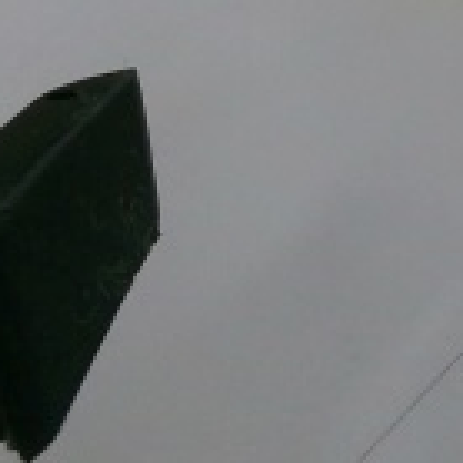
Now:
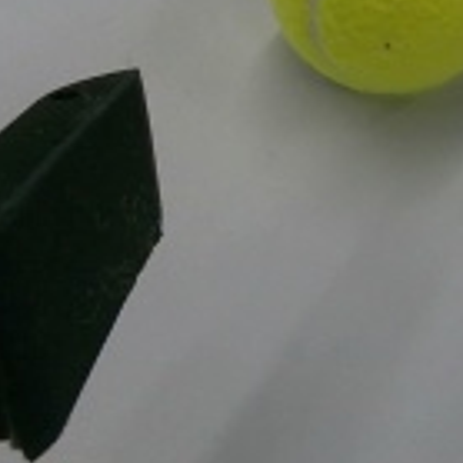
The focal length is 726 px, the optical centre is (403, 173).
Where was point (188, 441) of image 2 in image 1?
[409, 101]
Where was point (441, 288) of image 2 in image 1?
out of view
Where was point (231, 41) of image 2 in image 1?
out of view
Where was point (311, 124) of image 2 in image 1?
out of view
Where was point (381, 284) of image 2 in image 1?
out of view
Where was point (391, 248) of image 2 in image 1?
out of view
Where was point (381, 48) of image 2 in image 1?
out of view
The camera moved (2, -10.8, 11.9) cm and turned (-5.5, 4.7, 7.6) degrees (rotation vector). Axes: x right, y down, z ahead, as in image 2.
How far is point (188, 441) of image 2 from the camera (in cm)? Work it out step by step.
Match in image 1: (409, 101)
Lens distortion: small
With the camera's turn undone = (409, 101) rotated by (5.5, -4.7, -7.6) degrees = (335, 33)
Parallax in y = 33 - 441 = -408 px
Pixels from centre = 33 - 173 = -140 px
Depth = (focal length * move down - pixels from centre * move ahead) / parallax = (726 * (-10.8) - (-140) * 11.9) / (-408) = (-7840.8 - (-1666)) / (-408) = -6174.8 / (-408) = 15.1 cm
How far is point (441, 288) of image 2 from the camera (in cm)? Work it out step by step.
Match in image 1: out of view, so can't triangulate
Depth ≈ 18.0 cm
